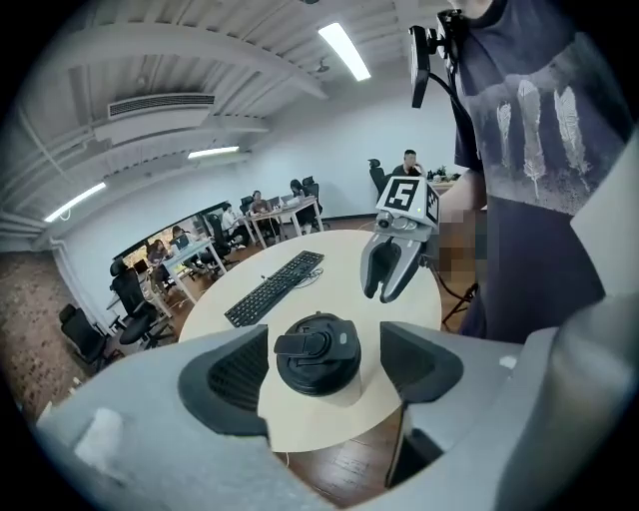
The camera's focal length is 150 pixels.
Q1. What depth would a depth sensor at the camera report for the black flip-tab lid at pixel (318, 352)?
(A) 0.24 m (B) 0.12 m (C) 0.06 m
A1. B

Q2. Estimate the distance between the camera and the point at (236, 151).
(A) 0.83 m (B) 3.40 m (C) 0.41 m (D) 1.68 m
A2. B

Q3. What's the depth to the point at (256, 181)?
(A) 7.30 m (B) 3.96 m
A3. B

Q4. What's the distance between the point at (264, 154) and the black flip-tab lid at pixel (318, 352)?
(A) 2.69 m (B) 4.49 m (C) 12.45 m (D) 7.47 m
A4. B

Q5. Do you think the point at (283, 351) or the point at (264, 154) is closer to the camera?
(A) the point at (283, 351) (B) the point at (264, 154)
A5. A

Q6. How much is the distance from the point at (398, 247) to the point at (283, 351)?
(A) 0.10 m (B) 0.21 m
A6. B

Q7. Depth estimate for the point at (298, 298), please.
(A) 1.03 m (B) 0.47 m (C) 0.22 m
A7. B

